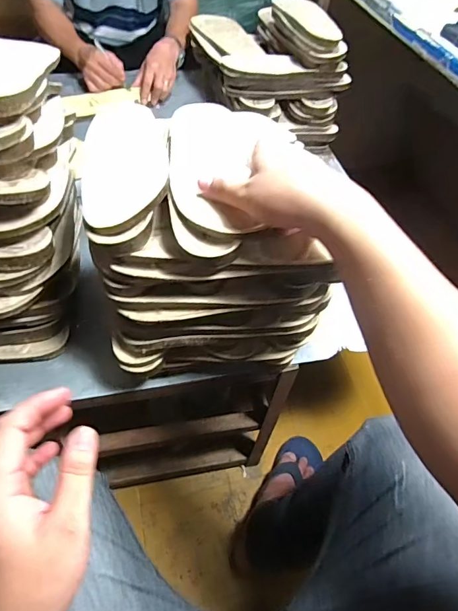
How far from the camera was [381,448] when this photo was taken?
551 millimetres

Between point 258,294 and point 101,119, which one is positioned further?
point 101,119

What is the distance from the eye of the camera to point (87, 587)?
0.40 m

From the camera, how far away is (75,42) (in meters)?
1.11

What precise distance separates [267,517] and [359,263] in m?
0.58

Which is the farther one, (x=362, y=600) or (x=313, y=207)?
(x=362, y=600)

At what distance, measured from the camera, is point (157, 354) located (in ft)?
1.69

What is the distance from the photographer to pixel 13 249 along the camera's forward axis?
0.49 metres

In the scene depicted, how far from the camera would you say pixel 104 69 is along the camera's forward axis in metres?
1.03

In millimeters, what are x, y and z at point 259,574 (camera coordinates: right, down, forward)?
(53, 475, 752)

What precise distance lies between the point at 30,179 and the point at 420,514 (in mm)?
586

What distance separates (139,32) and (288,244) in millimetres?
1300

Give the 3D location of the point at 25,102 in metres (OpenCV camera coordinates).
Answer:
(-0.215, -0.214, 0.422)

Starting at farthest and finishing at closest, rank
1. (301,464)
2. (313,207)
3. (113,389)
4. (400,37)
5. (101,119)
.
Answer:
1. (301,464)
2. (400,37)
3. (113,389)
4. (101,119)
5. (313,207)

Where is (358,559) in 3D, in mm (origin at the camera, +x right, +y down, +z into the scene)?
(145, 288, 486)

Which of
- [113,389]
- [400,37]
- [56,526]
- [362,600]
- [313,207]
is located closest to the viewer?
[56,526]

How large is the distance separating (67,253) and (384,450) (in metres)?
0.49

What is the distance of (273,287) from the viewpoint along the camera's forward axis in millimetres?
471

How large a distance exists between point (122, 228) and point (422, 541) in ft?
1.52

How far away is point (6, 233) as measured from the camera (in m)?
0.47

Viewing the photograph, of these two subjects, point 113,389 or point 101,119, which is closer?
point 101,119

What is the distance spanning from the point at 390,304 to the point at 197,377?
352mm

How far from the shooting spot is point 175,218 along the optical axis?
421 mm
